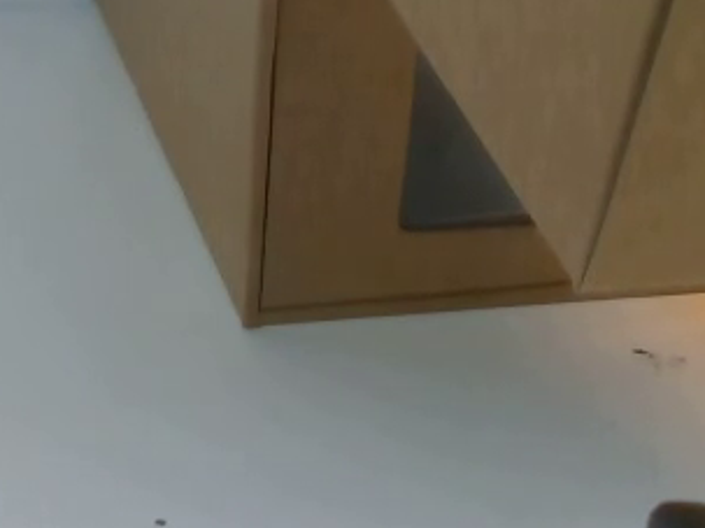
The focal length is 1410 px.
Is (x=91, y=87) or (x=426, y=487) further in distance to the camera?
(x=91, y=87)

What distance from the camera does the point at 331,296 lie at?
0.452 metres

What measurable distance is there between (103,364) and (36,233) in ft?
0.283

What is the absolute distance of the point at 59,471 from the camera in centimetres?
38.3

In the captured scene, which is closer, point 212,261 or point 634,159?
point 634,159

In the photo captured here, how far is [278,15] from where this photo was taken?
1.316ft

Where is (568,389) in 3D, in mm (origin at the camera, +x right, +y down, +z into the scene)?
(64, 38, 431)

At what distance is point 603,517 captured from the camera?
1.246 ft

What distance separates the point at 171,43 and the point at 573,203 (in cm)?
30.8

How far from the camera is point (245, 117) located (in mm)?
426

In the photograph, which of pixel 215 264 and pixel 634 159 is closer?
pixel 634 159

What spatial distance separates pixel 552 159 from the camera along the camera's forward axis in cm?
23.6

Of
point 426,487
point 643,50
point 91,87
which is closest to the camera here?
point 643,50

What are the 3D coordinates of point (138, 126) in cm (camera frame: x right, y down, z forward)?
(-8.8, -5.7, 57.8)

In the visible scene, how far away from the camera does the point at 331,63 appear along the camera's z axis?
1.349ft

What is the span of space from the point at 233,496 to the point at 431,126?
134 mm

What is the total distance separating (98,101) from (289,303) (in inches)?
7.47

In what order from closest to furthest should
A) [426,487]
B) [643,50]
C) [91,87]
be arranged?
[643,50]
[426,487]
[91,87]

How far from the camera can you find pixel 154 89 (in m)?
0.550

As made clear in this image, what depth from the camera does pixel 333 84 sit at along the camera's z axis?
1.361 feet

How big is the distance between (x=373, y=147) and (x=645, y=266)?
20.9 centimetres

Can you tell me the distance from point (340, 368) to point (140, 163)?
0.157 meters

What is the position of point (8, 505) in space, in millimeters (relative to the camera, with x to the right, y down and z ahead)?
(-92, 65, 370)
